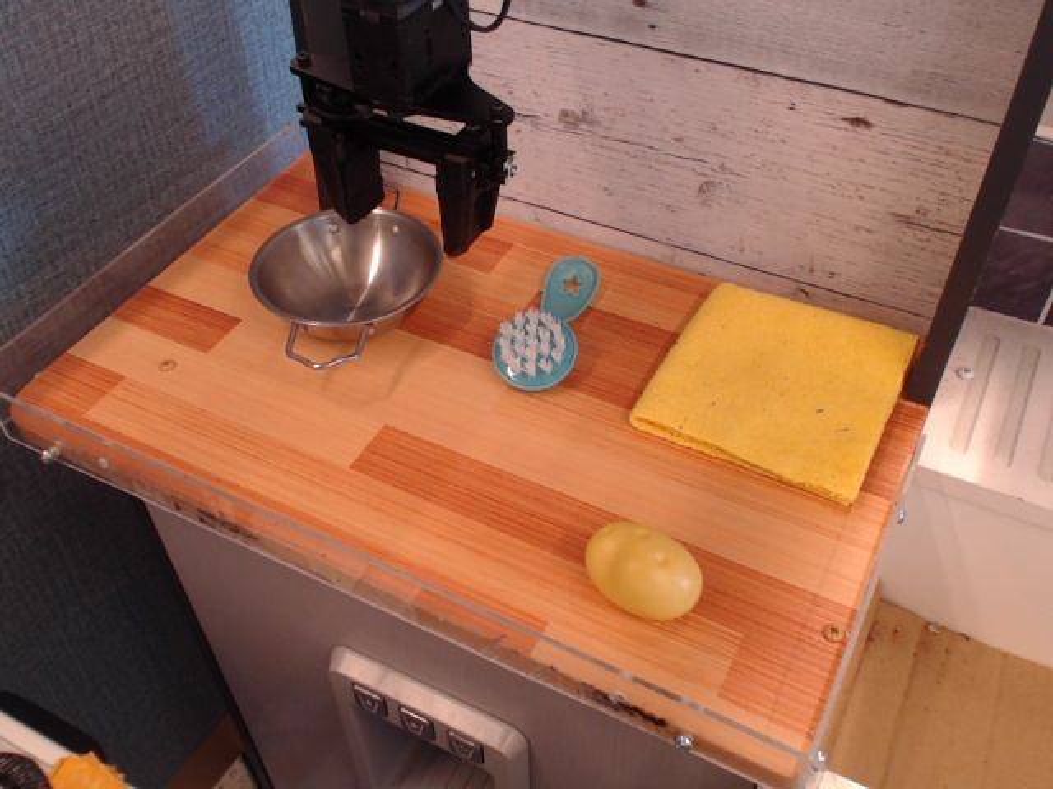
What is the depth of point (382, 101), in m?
0.387
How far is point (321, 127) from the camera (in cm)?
41.0
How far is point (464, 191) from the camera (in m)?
0.394
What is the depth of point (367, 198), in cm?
45.1
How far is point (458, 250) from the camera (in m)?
0.420
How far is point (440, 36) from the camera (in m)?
0.386
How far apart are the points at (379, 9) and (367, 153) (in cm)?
8.7
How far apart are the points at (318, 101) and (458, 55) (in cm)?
6.2
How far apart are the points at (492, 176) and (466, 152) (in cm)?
1.5
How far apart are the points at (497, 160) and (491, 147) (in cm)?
0.6
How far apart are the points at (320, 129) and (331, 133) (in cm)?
0.5
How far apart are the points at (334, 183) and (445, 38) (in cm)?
8.0
